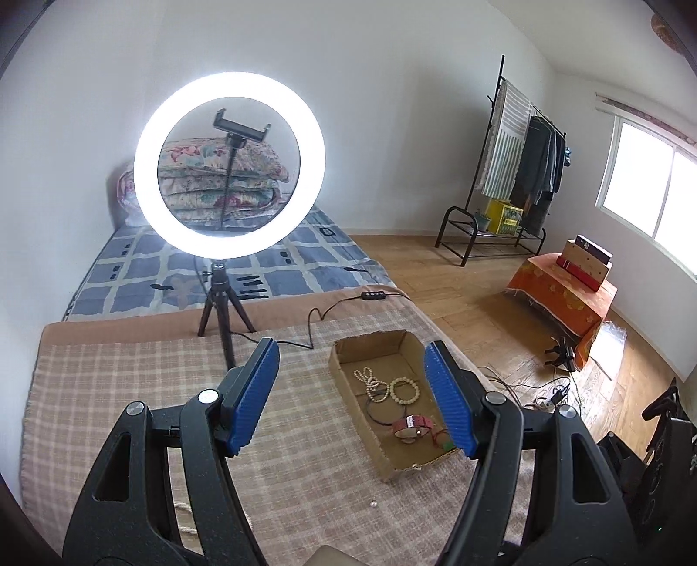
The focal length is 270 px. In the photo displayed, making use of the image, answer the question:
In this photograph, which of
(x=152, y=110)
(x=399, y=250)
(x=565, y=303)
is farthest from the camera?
(x=399, y=250)

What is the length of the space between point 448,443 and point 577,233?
10.643 ft

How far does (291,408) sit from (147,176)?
40.1cm

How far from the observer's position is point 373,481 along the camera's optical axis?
303 millimetres

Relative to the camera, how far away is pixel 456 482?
0.30 metres

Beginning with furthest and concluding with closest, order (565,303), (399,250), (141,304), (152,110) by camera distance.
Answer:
(399,250)
(565,303)
(152,110)
(141,304)

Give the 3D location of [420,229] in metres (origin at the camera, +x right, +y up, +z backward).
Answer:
(0.612, 0.394, -2.255)

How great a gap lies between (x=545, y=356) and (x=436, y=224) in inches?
59.86

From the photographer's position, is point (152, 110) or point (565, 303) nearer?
point (152, 110)

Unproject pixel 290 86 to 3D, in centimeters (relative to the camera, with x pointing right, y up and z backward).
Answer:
(-34.2, 108.0, -124.5)

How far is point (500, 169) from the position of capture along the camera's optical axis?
1738 mm

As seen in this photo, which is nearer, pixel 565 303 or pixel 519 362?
pixel 519 362

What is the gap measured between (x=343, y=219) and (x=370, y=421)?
162.8 centimetres

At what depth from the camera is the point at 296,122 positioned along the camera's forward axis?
0.953 feet

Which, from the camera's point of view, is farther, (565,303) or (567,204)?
(567,204)

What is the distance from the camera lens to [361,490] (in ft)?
0.95

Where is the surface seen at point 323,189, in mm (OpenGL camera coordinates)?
(-173, 560, -1704)

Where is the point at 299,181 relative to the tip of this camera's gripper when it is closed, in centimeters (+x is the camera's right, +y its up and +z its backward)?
(-6.8, 15.9, -21.1)

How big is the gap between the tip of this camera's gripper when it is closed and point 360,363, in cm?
39.9

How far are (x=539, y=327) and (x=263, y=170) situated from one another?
1715mm

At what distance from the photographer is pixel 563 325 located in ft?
4.10

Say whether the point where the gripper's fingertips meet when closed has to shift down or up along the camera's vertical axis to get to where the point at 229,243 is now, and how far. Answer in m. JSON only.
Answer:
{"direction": "up", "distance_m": 0.080}

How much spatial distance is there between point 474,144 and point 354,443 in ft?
8.00

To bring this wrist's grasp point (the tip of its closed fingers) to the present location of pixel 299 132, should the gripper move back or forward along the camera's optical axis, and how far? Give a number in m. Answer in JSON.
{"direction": "forward", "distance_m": 0.169}

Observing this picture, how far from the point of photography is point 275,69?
3.749 feet

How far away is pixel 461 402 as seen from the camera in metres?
0.07

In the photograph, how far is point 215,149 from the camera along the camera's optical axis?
2.908ft
